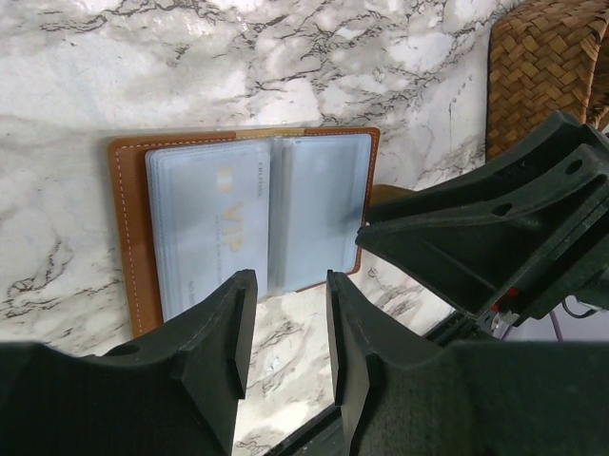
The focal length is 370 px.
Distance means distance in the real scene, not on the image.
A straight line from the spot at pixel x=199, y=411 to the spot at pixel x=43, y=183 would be 11.5 cm long.
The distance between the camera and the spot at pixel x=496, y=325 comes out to 56.8 cm.
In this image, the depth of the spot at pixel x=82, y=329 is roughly 16.6 cm.
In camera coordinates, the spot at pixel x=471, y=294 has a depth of 20.7 cm.
